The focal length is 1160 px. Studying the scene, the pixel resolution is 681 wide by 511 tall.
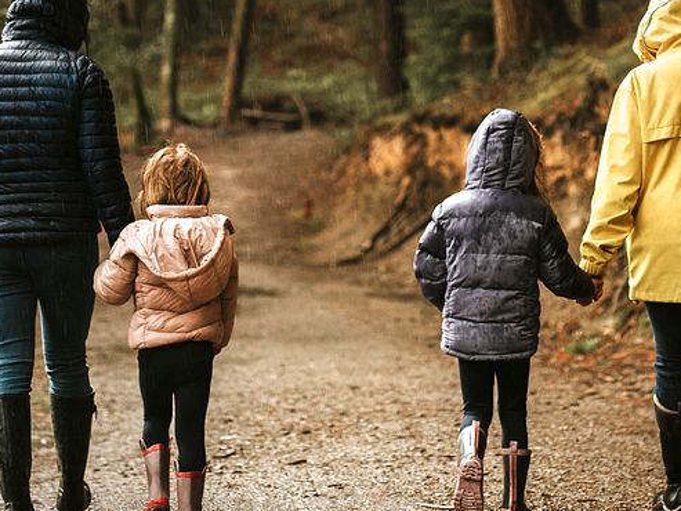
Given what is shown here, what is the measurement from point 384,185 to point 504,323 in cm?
1346

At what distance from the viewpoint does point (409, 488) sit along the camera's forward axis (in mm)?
5789

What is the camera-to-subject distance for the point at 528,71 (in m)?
16.0

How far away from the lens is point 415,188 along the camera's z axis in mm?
16831

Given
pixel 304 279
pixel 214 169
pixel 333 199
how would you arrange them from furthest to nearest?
pixel 214 169, pixel 333 199, pixel 304 279

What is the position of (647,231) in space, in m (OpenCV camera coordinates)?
(1.25, -0.10, 4.74)

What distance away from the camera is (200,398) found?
480 cm

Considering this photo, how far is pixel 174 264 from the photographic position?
467cm

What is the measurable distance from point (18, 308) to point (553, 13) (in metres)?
12.9

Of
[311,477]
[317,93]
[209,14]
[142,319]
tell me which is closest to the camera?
[142,319]

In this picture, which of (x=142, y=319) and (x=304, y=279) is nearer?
(x=142, y=319)

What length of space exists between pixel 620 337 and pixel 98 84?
627 cm

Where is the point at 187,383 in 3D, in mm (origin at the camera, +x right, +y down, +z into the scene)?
(-629, 523, 4786)

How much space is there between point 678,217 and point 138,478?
329 cm

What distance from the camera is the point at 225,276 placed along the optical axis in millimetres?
4755

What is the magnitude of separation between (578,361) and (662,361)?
4.89 m

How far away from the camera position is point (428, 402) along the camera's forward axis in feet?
26.8

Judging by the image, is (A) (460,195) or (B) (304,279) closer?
(A) (460,195)

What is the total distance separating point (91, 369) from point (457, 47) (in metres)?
10.9

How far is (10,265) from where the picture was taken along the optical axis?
4700 mm

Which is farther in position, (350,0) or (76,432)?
(350,0)

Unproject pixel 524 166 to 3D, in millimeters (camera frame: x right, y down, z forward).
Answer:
(783, -380, 4958)

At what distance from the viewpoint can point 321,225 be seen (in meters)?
19.9
